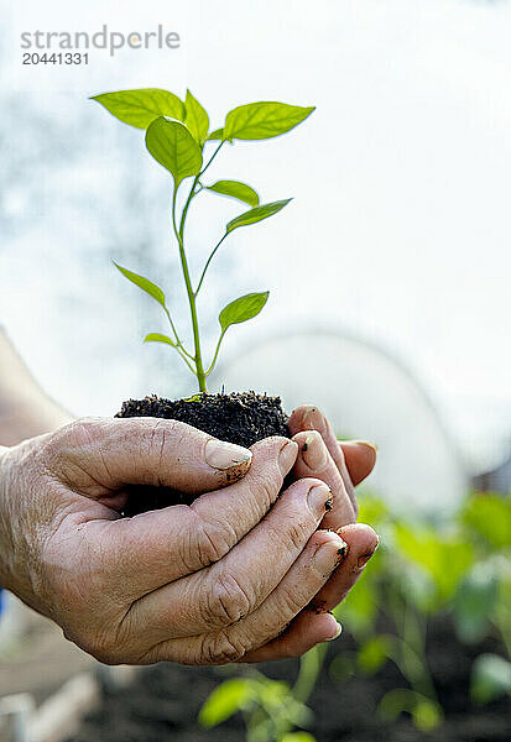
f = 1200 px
The length of the plant stem at (188, 283) is what?
100 mm.
Depth of the clump of soil at (213, 422) from the viewer?
471 mm.
From this vantage point, how far off is the green leaf at (141, 105)?
474 mm.
